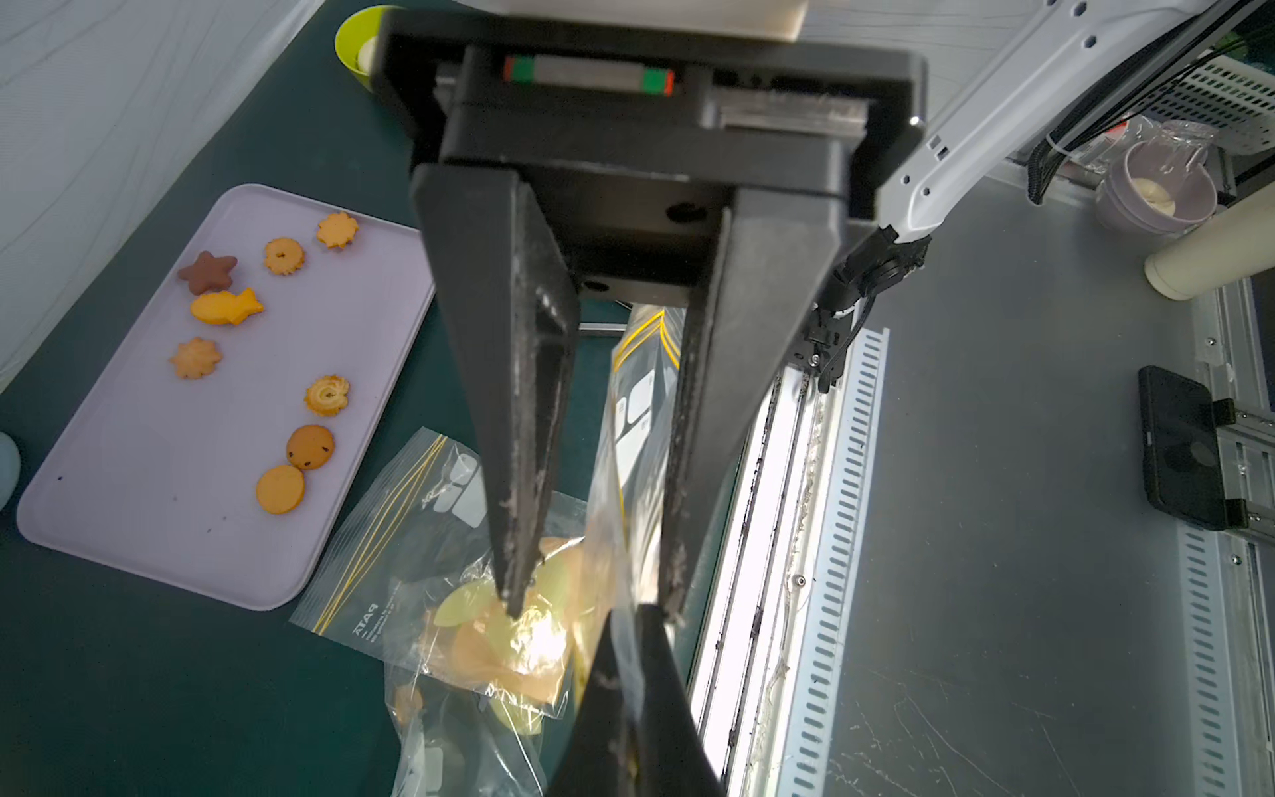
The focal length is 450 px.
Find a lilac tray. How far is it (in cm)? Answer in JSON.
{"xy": [137, 449], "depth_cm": 42.9}
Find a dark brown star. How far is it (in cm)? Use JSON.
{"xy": [207, 270], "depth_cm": 47.4}
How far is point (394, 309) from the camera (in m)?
0.490
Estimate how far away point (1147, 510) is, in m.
0.479
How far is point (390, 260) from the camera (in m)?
0.506
